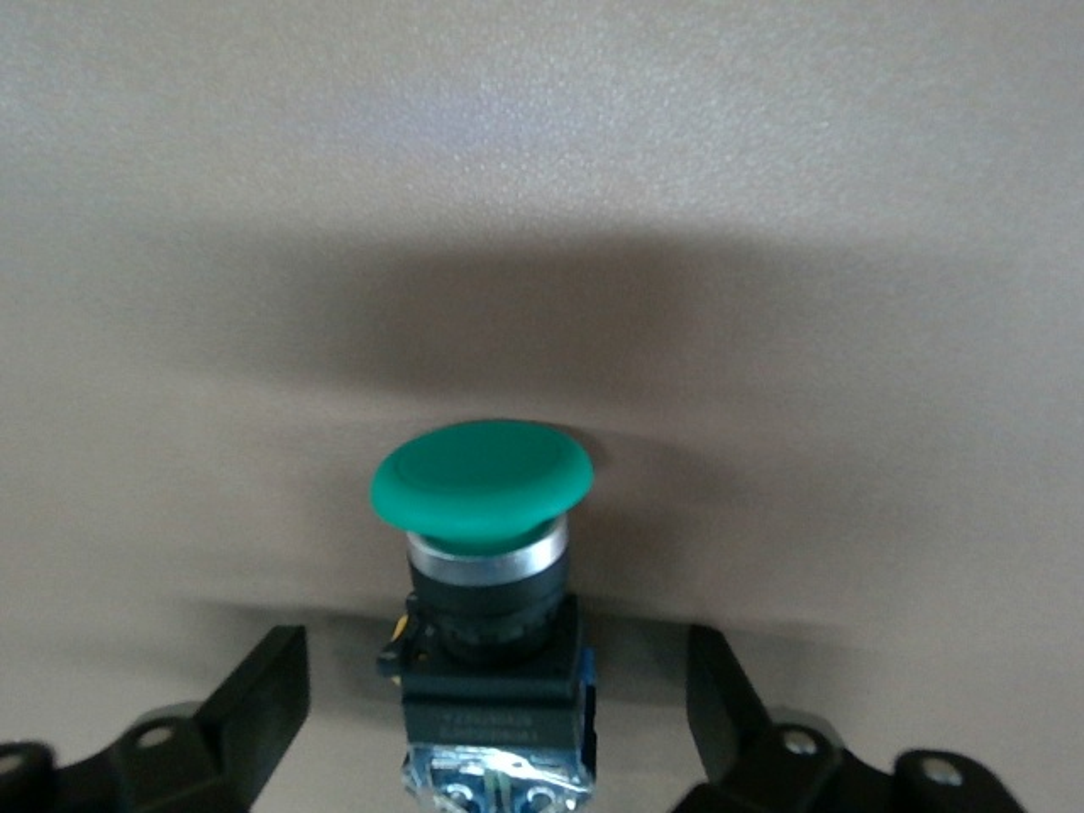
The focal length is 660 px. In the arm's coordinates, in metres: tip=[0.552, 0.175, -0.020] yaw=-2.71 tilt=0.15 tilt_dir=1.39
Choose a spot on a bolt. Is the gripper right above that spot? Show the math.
Bolt: pixel (939, 769)
Going straight down, the gripper lands at: (503, 647)
Offset right in the image ≈ 0.073 m
Offset up in the image ≈ 0.022 m, ignoring height (the point only appears below the landing spot because of the viewpoint)
Image right, in the arm's axes = (cos(yaw), sin(yaw)) = (cos(-2.71), sin(-2.71)) = (-0.908, -0.418)
Image up, in the arm's axes = (-sin(yaw), cos(yaw)) = (0.418, -0.908)
Move = offset right × image right + offset up × image up = 0.073 × (-0.908, -0.418) + 0.022 × (0.418, -0.908) = (-0.057, -0.050) m
New position = tip + move = (0.552, 0.175) + (-0.057, -0.050) = (0.495, 0.125) m
Length of the move = √((-0.057)² + (-0.050)²) = 0.076 m
Lined up (within 0.02 m)? 0.076 ≥ 0.02, so no
